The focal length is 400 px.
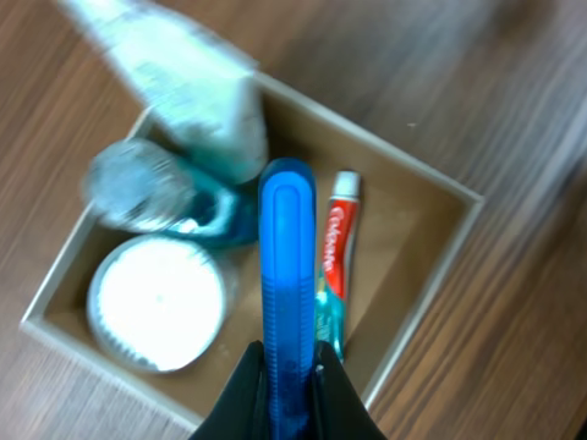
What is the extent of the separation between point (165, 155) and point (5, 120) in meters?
0.264

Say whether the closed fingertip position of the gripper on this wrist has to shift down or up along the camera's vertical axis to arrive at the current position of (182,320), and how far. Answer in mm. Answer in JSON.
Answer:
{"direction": "down", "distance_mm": 26}

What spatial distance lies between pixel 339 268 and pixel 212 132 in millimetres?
157

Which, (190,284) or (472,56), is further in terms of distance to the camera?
(472,56)

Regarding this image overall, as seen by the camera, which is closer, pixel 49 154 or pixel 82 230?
pixel 82 230

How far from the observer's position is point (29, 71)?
1.079 feet

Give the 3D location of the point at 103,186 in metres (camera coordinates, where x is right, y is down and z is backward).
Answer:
(-0.068, -0.012, -0.142)

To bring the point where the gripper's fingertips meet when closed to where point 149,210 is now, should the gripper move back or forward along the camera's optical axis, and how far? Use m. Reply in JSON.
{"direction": "forward", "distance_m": 0.053}

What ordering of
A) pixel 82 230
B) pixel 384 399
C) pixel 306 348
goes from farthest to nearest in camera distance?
pixel 384 399 → pixel 82 230 → pixel 306 348

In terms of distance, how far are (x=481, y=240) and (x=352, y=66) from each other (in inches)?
6.81

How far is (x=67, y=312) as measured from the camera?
0.779ft

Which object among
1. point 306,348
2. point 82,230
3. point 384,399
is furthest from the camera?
point 384,399

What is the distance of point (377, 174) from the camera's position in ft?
0.905

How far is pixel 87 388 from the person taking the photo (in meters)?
0.316

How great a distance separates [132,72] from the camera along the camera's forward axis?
15.7cm

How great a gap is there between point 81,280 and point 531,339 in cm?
32.8

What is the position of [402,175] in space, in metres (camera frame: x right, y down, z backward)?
(0.067, -0.027, -0.243)

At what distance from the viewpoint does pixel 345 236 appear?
299 mm

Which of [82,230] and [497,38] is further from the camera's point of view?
[497,38]

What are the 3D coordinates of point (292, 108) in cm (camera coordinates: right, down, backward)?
(0.0, -6.6, -23.3)

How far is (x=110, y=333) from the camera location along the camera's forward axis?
9.28 inches

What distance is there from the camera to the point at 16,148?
0.326 metres

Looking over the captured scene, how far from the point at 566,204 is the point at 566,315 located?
0.288 feet

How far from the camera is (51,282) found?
0.732 feet

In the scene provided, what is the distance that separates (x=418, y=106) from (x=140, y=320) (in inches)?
10.18

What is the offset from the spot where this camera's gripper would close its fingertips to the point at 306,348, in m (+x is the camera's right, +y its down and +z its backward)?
(0.004, -0.009, 0.017)

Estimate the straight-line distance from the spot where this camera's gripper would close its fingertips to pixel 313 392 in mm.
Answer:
19
